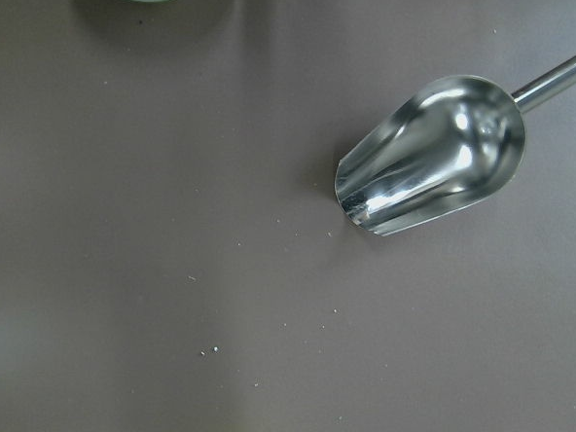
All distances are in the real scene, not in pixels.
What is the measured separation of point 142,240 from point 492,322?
0.301m

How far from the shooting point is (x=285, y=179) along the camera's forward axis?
1.234ft

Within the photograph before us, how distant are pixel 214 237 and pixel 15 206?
0.163 meters

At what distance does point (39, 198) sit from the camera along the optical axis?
1.201ft

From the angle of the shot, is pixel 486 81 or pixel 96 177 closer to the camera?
pixel 486 81

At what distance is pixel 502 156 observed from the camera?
1.140 feet

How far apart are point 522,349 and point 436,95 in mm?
225

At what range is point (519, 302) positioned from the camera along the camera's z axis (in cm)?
38.2

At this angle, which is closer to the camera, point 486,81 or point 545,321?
point 486,81

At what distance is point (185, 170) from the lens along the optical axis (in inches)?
14.65

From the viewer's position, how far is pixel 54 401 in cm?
36.2

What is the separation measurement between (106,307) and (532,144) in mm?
384

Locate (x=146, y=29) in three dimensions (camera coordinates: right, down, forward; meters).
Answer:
(-0.118, -0.156, 0.374)

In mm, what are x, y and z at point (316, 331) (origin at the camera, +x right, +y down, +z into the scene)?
(24, 96, 374)

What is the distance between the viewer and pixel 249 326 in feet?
1.218

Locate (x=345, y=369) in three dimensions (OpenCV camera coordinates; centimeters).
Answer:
(4.8, 12.7, 37.4)

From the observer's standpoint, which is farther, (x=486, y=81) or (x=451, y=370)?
(x=451, y=370)

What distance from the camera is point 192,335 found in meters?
0.369

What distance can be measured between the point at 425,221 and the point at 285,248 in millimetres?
115

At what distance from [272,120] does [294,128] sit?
0.064 feet

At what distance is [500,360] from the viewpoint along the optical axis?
380 mm
